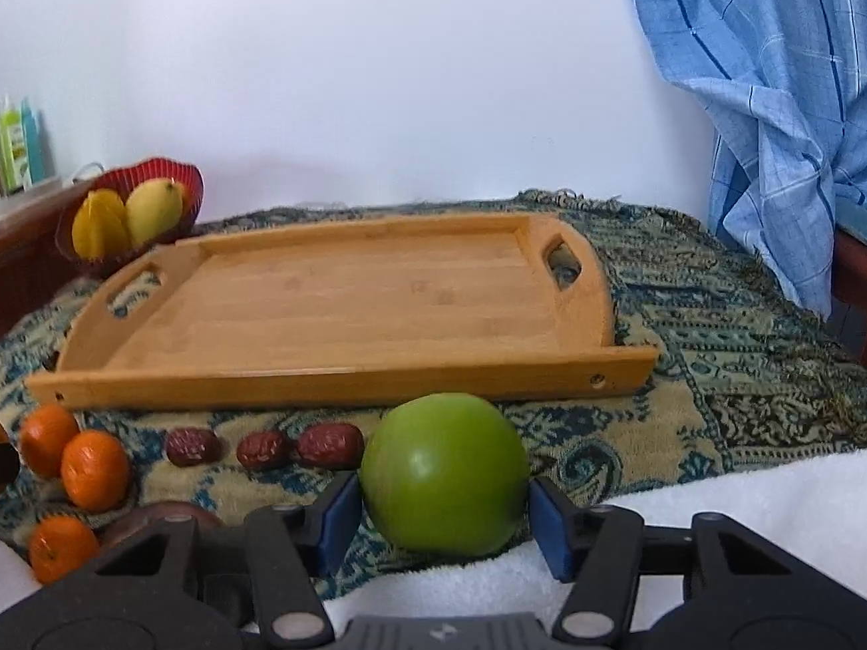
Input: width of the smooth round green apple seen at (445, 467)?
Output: 4.5 cm
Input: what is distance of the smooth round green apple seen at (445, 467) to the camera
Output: 12.1 cm
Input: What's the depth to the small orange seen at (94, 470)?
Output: 18.7 cm
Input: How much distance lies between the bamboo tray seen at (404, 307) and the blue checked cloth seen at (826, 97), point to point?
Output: 68.0 cm
